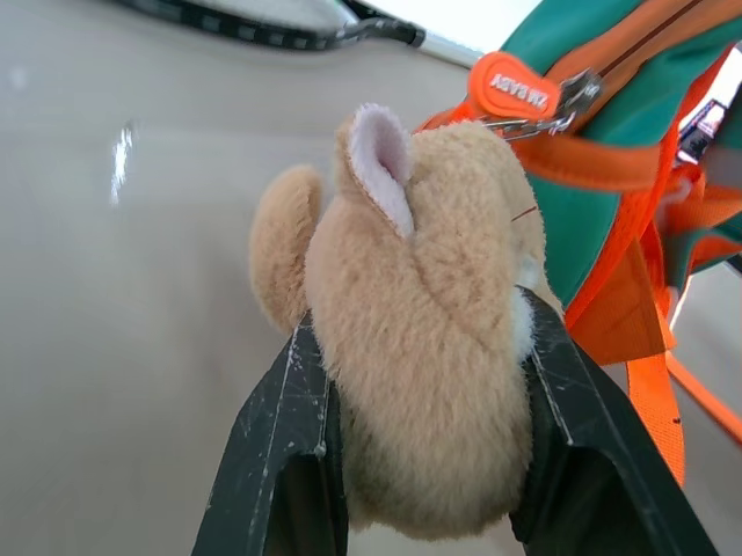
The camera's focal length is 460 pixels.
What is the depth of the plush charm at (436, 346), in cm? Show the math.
Real span ≈ 6.3 cm
Edge pixels: (344, 124), (506, 512)
Apparent span = sqrt((506 - 344)^2 + (512 - 124)^2) = 420 px
Distance = focal length * real span / apparent span = 460 * 6.3 / 420 = 6.9 cm
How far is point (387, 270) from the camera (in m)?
0.07
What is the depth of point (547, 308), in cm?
8.1
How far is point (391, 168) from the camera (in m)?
0.08
